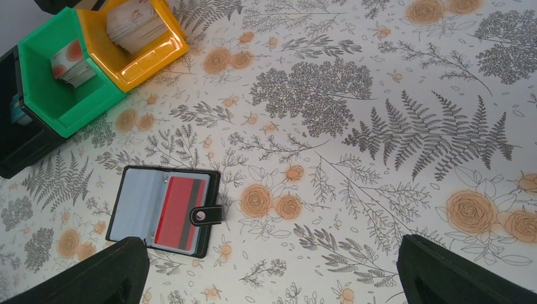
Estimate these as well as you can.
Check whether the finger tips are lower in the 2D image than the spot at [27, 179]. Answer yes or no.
yes
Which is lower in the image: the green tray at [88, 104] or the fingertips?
the fingertips
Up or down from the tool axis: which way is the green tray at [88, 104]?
down
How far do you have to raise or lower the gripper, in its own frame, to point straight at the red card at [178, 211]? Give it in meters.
down: 0.136 m
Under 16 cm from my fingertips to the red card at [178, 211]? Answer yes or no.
no
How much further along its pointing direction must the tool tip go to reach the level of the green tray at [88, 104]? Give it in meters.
0.318 m
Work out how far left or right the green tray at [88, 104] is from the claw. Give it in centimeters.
left: 28.2 cm
